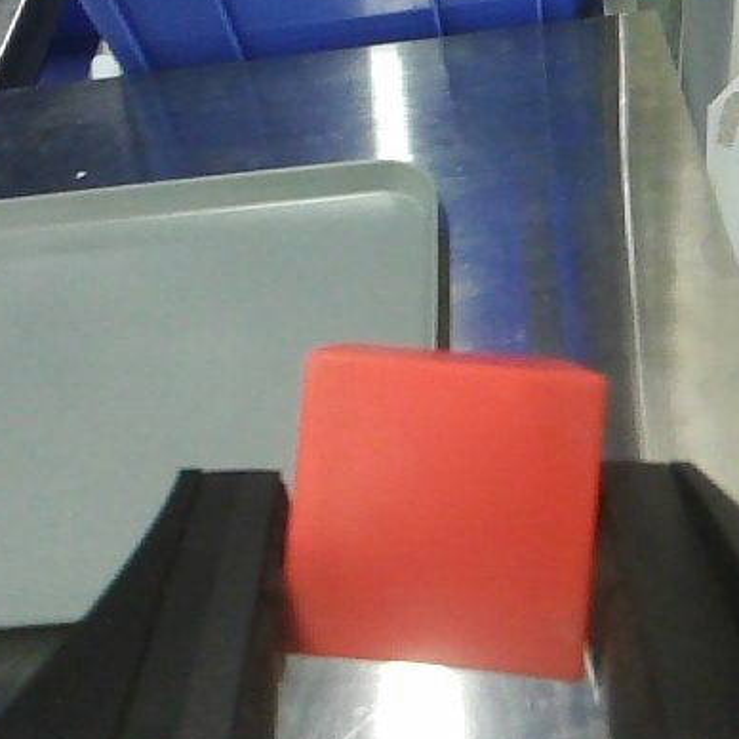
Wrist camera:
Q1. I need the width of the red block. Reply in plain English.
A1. Maybe 32 mm.

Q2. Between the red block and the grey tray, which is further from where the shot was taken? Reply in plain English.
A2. The grey tray is the more distant one.

